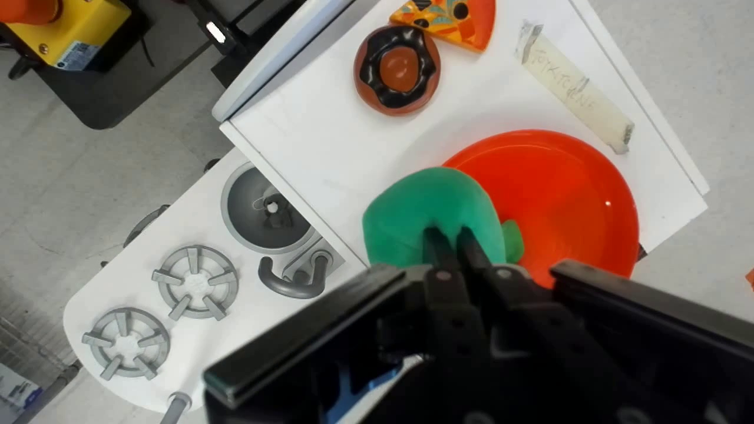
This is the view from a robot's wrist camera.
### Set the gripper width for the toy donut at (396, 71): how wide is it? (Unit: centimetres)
~6 cm

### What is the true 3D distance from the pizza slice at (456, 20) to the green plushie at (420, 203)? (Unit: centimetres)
~17 cm

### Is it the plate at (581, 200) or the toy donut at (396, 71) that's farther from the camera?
The plate

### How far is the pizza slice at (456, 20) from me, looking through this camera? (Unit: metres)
~0.29 m

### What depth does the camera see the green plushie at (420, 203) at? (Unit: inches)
~7 in

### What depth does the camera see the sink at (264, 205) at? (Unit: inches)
~30 in

